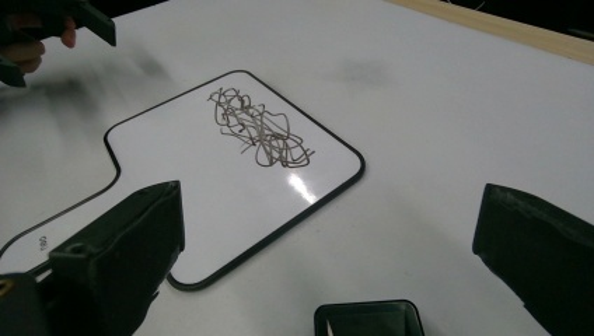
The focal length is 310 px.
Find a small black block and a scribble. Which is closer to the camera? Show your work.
Small black block: at (367, 318), depth ≈ 14.2 cm
Scribble: at (259, 129), depth ≈ 27.3 cm
Depths: 14.2 < 27.3
Answer: small black block
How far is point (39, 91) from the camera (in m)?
0.368
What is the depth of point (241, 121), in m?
0.284
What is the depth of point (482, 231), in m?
0.085
